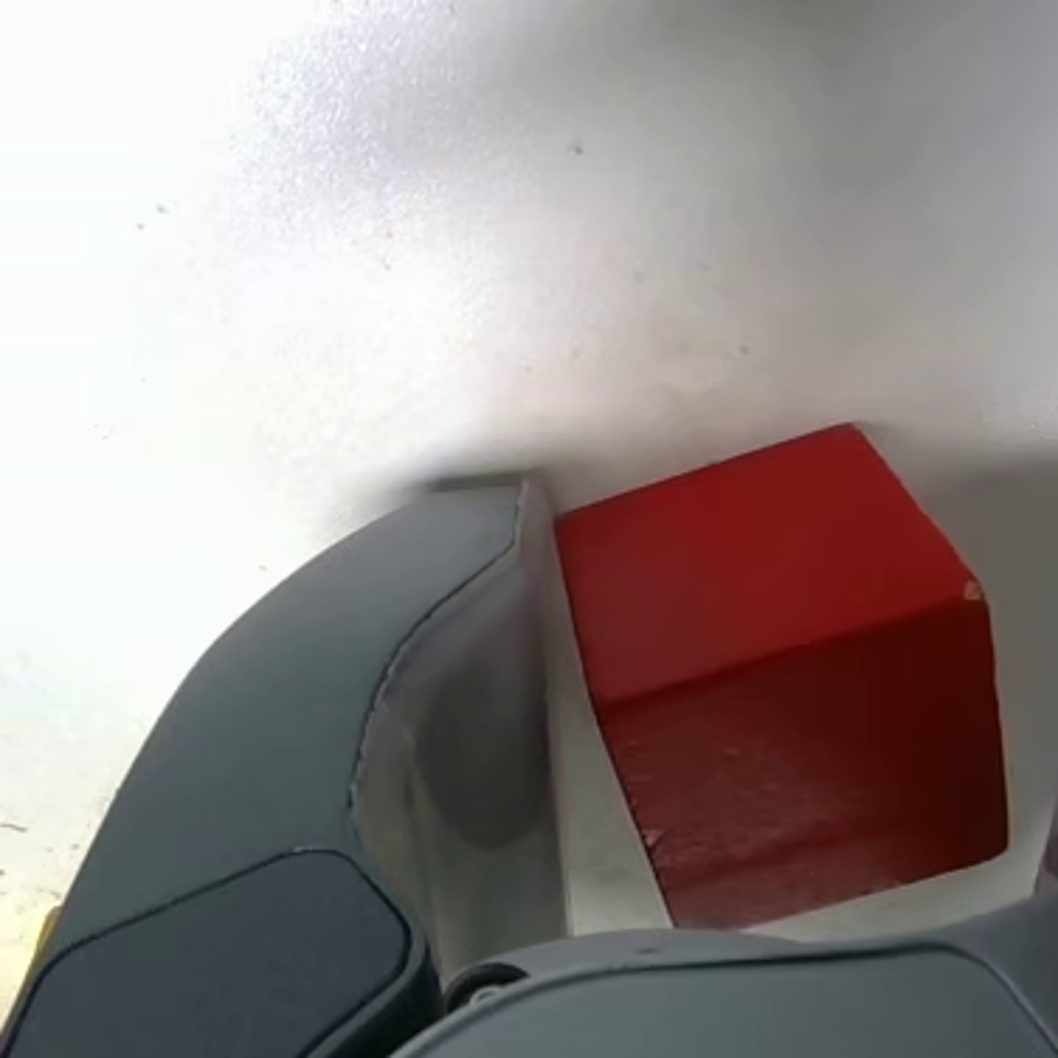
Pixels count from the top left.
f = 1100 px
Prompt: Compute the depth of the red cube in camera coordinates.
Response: 10.8 centimetres, roughly.

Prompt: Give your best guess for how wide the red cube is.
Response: 3.9 centimetres

